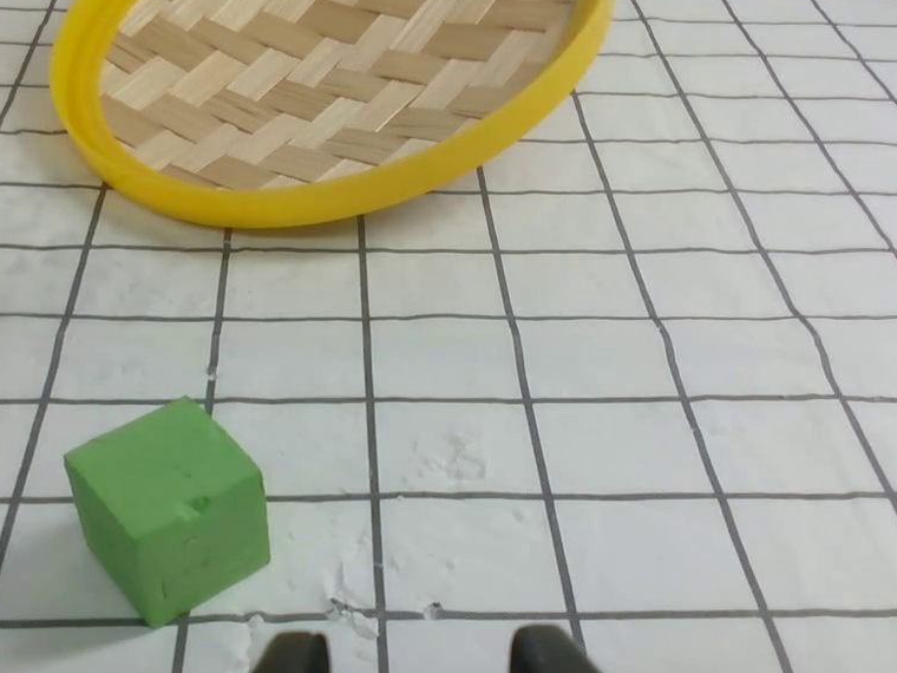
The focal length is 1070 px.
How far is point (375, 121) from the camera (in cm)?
39.9
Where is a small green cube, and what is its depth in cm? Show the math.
Location: (165, 481)
Edge pixels: (124, 425), (222, 589)
Apparent size = sqrt((222 - 124)**2 + (589 - 425)**2) = 191 px
Real size ~ 4.6 cm
Distance from the camera = focal length * real size / apparent size = 1070 * 4.6 / 191 = 25.8 cm
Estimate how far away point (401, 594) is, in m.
0.268
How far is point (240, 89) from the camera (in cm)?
43.3
